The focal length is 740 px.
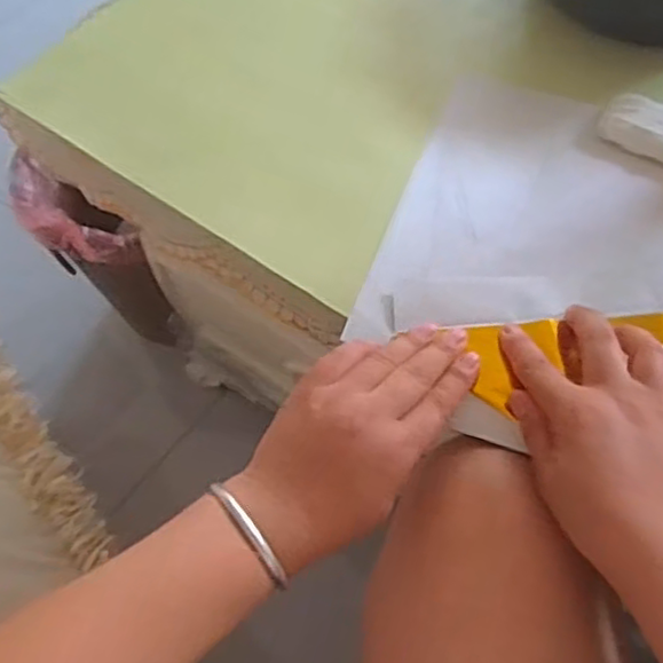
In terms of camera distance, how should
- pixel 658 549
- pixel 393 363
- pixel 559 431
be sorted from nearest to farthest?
pixel 658 549, pixel 559 431, pixel 393 363

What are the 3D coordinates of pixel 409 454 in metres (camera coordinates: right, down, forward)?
(0.043, 0.064, 0.389)

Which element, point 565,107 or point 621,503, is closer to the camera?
point 621,503

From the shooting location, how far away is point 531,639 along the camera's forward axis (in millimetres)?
374

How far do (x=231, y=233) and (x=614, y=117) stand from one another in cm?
28.1

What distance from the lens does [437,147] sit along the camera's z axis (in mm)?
519

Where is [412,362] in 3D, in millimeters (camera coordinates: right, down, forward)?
(48, 17, 419)

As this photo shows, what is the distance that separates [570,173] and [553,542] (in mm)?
254

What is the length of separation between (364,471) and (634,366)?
0.516 ft

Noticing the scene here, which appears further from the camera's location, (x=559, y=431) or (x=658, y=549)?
(x=559, y=431)

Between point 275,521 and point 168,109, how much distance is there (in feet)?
1.112

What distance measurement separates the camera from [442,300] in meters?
0.462

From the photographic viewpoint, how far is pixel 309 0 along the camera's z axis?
1.992 feet

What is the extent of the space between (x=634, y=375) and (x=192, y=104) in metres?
0.385

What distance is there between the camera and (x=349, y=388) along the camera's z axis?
0.398 metres

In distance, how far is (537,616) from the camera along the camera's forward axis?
376 mm

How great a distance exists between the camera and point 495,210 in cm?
49.0

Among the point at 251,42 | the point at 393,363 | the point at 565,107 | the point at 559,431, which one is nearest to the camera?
the point at 559,431

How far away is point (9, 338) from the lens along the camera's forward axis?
1342 mm

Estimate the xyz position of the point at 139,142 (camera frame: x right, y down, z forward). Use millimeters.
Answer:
(-135, -138, 573)

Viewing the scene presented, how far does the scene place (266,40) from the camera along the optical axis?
59.3 cm

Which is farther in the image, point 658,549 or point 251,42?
point 251,42

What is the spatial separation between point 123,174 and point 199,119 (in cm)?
6.8
